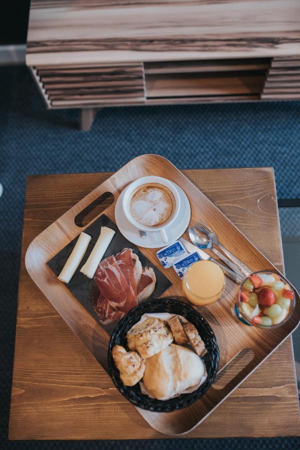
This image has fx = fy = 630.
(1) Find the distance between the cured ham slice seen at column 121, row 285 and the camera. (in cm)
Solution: 119.4
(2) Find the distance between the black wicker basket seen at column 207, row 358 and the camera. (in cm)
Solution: 112.8
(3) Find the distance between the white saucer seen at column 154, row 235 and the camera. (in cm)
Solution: 122.6
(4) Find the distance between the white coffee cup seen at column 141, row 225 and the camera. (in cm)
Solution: 120.2
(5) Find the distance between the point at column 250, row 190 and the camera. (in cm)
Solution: 130.2
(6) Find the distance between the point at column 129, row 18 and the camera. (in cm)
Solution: 146.8
